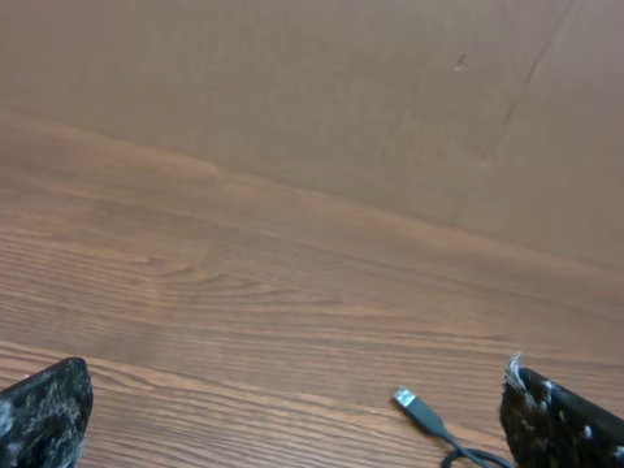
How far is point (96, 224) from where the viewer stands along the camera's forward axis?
40.3 centimetres

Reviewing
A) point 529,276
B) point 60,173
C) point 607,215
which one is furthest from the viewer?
point 607,215

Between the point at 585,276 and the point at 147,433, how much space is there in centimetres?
67.1

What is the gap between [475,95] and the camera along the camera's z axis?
0.578m

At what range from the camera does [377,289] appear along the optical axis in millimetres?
453

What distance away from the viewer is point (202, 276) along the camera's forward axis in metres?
0.385

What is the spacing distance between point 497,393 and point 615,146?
1.516ft

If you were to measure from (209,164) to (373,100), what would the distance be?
24.4 centimetres

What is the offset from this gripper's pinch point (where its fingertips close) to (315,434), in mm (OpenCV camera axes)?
(5, 100, 186)

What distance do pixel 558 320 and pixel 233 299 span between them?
15.62 inches

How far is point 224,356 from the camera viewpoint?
314 mm

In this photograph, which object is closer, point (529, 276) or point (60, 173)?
point (60, 173)

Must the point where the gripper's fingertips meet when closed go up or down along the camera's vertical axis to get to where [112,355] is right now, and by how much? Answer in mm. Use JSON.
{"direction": "down", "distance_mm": 49}

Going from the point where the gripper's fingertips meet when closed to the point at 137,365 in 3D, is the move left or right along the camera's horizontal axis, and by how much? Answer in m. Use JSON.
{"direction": "left", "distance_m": 0.116}

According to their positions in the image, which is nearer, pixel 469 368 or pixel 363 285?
pixel 469 368

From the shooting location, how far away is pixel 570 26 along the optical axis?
540 mm

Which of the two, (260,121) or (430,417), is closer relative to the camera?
(430,417)

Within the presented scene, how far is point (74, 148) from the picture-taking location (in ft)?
1.702

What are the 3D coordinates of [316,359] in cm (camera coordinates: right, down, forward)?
(0.3, 10.1, 34.0)

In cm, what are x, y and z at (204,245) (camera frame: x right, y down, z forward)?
(-10.9, 1.1, 42.8)

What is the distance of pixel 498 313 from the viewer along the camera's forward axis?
1.596 ft

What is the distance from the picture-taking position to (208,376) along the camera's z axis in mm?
294

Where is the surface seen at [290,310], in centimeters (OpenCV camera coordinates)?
(-2.0, 6.9, 38.2)

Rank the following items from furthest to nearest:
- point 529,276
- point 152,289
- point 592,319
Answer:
1. point 529,276
2. point 592,319
3. point 152,289

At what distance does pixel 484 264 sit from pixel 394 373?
299 mm

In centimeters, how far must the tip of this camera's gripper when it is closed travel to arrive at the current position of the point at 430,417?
25.5

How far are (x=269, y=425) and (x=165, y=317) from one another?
118 mm
